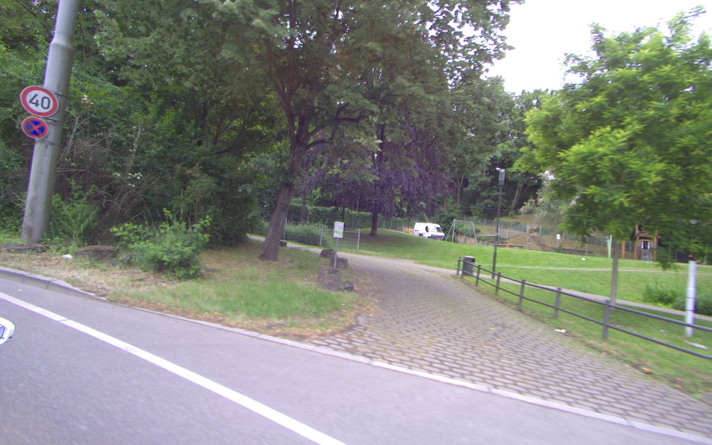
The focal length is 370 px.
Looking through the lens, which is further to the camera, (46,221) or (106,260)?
(46,221)

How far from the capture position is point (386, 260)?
20.1 metres

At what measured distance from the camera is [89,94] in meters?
10.4

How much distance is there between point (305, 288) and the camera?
24.2ft

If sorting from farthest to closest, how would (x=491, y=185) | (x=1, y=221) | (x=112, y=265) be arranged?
(x=491, y=185), (x=1, y=221), (x=112, y=265)

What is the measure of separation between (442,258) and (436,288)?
13.8 metres

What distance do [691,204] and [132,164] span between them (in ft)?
49.1

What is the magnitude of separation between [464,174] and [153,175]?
996 centimetres

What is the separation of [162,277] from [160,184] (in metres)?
5.85

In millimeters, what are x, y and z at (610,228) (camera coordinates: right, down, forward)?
(6103, -84, 8828)

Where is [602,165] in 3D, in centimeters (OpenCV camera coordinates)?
(536, -142, 802)

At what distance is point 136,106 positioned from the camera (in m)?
12.3

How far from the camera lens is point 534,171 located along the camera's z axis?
1219cm

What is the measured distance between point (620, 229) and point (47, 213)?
45.1ft

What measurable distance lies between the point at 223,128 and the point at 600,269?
21.6m

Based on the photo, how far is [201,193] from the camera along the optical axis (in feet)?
35.6

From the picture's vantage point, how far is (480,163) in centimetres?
971

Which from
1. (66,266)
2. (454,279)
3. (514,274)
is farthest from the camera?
(514,274)

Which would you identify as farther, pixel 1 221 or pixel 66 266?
pixel 1 221

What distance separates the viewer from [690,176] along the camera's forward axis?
26.8 ft

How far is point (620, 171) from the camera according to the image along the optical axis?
324 inches

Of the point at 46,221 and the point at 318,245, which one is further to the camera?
the point at 318,245

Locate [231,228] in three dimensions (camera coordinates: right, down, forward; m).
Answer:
(-4.62, -0.13, 13.47)
